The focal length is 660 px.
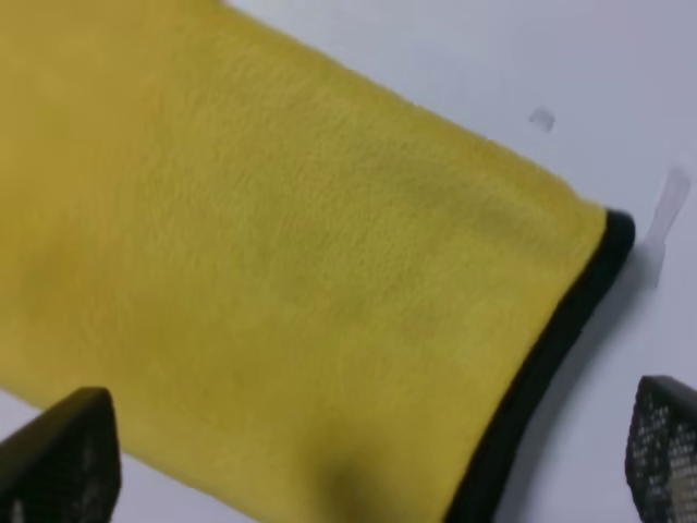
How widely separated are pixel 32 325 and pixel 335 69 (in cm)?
12.6

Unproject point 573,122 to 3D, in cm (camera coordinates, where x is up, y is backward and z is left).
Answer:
(4.6, -21.8, -7.3)

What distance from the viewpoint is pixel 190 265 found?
211 millimetres

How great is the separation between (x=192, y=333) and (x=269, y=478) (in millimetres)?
50

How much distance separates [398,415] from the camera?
20.0cm

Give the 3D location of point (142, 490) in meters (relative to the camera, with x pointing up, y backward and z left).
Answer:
(-0.077, -0.226, 0.071)

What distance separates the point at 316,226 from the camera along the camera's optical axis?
207 millimetres

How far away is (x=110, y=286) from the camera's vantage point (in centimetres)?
21.2

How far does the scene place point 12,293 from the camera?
21.5 cm

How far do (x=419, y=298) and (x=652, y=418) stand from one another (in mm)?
98

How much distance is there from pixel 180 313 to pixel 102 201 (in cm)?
4.4

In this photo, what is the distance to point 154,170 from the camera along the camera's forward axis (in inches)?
8.37

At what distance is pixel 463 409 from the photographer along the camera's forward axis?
0.194 meters

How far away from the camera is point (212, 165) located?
0.211 meters

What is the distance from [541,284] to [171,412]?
119 millimetres

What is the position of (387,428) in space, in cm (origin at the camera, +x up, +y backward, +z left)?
(-5.0, -20.0, -1.1)

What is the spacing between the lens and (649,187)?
217mm

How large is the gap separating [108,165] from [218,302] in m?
0.057
